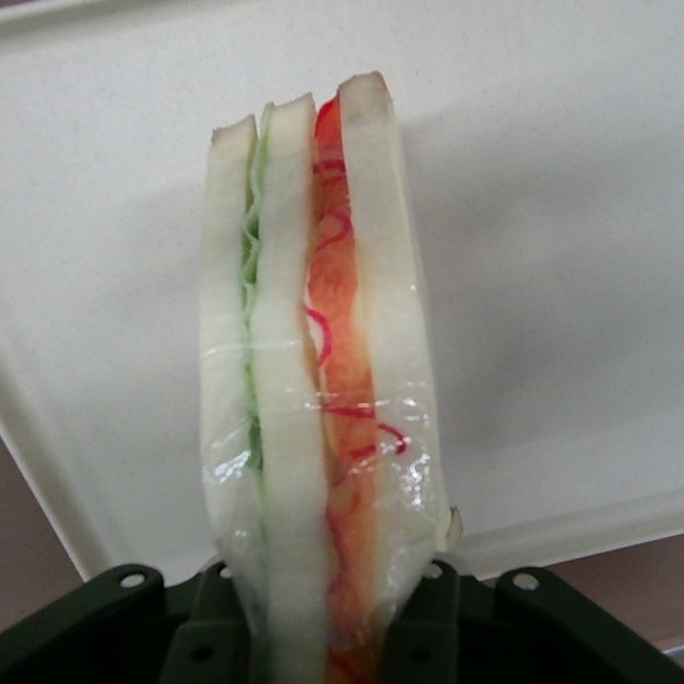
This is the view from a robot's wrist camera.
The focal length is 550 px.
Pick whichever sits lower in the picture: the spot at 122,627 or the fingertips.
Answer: the spot at 122,627
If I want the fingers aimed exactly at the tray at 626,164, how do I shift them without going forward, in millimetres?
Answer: right: 102 mm / up: 114 mm
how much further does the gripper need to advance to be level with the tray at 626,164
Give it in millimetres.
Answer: 66 mm
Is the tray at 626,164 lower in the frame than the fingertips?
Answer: no
